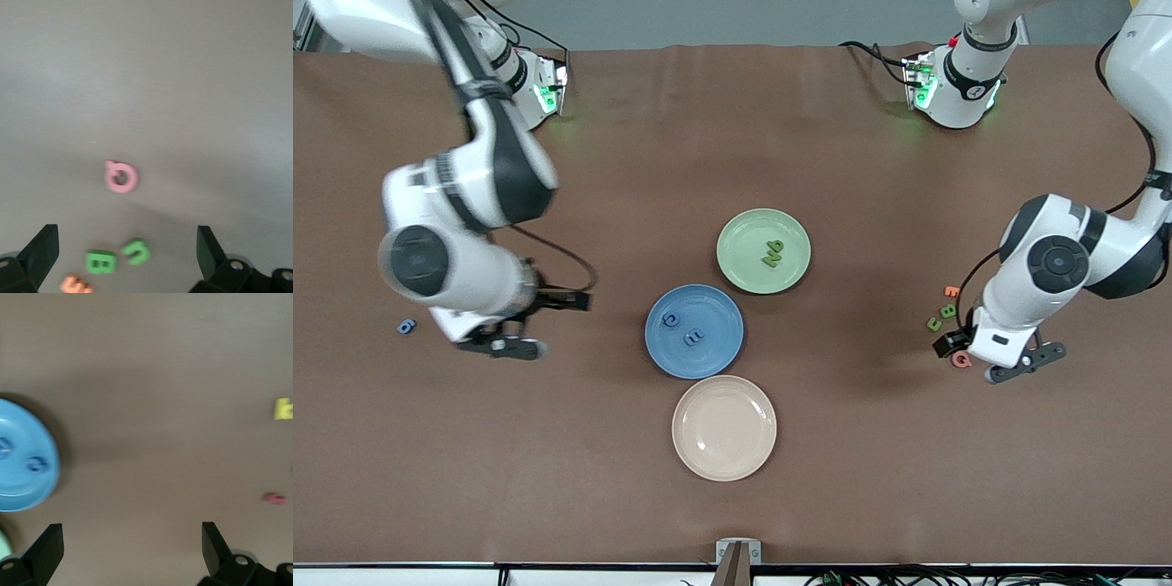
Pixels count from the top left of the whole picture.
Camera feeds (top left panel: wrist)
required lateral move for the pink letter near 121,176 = Left
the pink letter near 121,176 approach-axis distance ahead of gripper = 10.3cm
